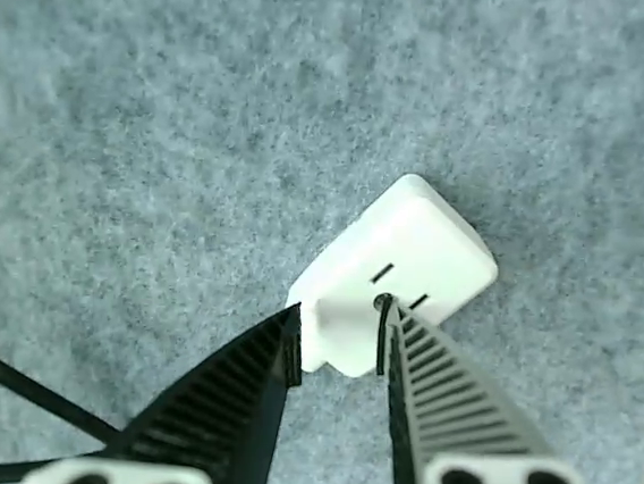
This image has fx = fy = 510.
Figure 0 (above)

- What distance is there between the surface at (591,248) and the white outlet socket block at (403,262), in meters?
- 0.058 metres
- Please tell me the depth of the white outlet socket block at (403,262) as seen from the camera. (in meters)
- 0.130 metres
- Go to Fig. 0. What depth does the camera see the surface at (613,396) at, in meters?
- 0.171 metres
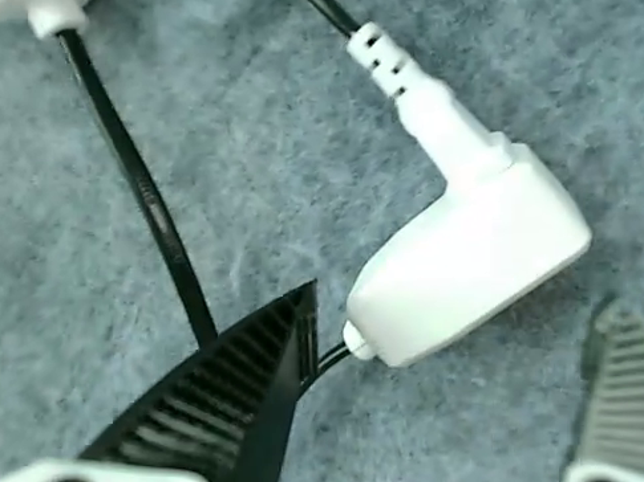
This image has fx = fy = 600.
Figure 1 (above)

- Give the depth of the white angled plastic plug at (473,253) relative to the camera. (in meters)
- 0.114 metres
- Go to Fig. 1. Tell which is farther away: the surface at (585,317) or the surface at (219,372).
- the surface at (585,317)
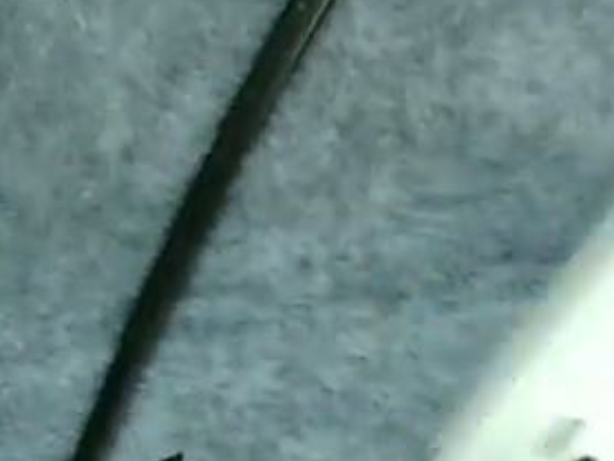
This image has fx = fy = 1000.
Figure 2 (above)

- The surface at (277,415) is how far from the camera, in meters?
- 0.137 metres
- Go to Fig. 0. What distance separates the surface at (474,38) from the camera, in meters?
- 0.122 metres
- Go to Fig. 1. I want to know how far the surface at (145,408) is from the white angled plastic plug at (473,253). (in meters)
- 0.063 metres
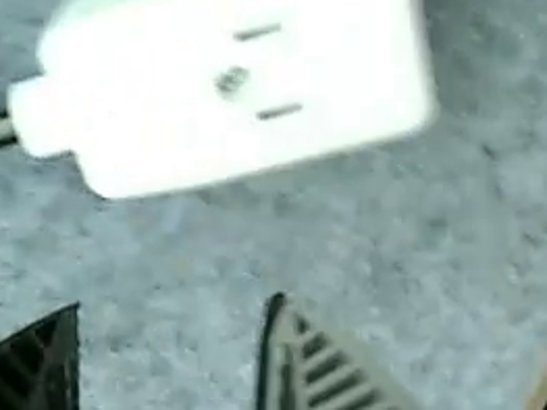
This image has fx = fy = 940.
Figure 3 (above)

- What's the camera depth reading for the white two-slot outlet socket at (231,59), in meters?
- 0.132 metres
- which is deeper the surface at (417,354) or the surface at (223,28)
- the surface at (417,354)
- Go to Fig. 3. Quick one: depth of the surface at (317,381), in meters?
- 0.111 metres
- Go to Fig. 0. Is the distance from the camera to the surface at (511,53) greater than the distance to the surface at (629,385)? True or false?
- false
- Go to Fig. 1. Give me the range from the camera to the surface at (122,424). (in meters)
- 0.090 metres
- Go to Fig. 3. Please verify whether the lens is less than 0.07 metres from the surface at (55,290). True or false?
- false
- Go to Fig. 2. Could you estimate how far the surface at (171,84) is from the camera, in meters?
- 0.131 metres
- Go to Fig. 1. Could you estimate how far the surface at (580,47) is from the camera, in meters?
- 0.116 metres
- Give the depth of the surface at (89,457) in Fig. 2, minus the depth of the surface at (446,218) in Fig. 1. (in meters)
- 0.026 metres
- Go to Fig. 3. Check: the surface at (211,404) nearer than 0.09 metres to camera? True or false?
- false
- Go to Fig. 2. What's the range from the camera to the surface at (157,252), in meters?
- 0.135 metres
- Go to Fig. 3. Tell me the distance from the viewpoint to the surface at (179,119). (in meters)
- 0.135 metres
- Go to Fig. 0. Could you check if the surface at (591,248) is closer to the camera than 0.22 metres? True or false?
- true
